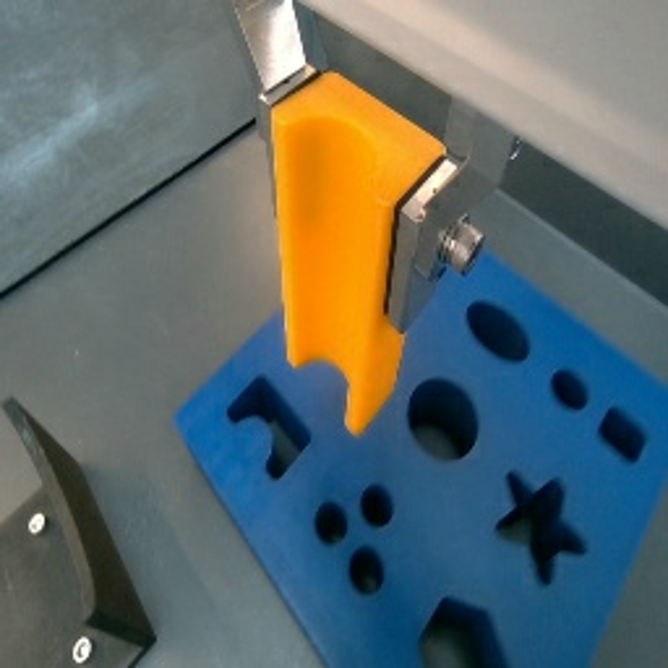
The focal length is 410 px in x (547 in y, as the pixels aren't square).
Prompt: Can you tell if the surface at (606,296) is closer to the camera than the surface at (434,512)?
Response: no

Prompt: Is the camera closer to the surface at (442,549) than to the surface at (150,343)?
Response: yes

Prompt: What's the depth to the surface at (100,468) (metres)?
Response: 0.293 meters

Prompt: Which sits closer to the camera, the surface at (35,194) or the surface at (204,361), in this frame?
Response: the surface at (204,361)

